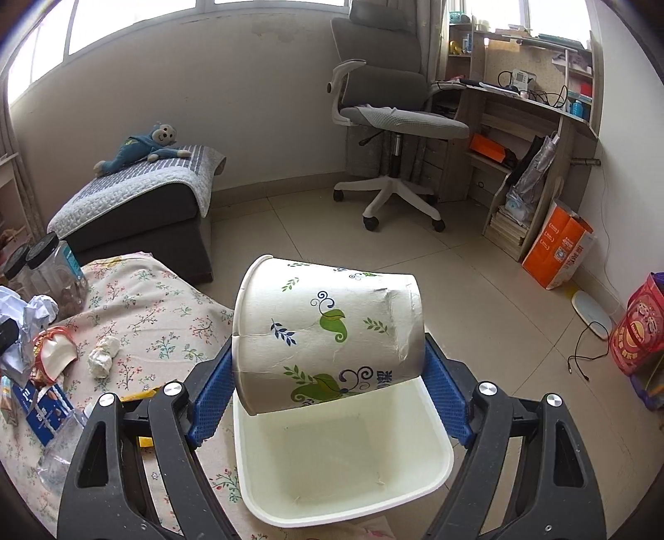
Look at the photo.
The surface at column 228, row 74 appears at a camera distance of 831 mm.
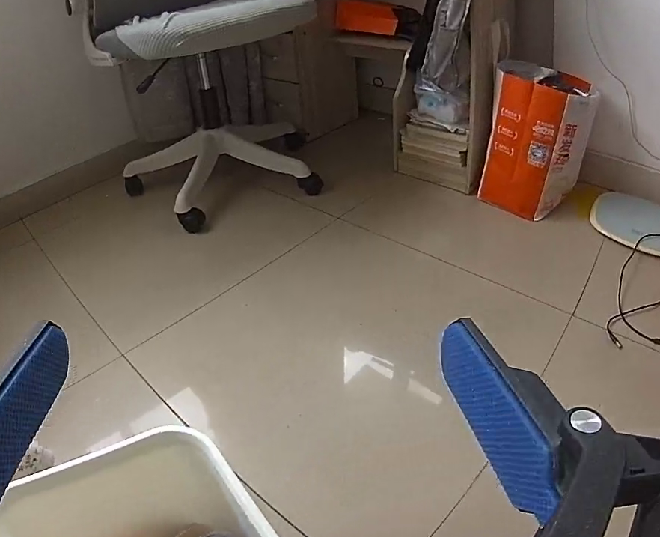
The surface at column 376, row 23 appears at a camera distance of 1244 mm.
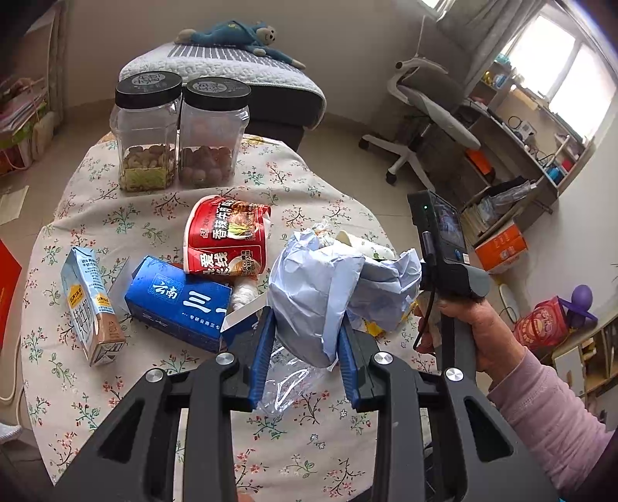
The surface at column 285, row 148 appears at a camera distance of 462 mm.
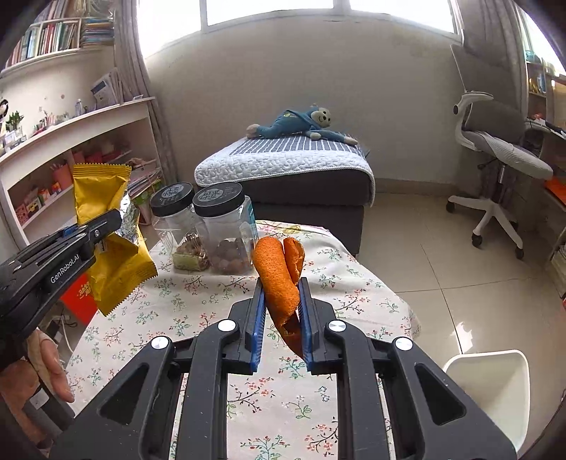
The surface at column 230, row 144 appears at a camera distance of 1179 mm.
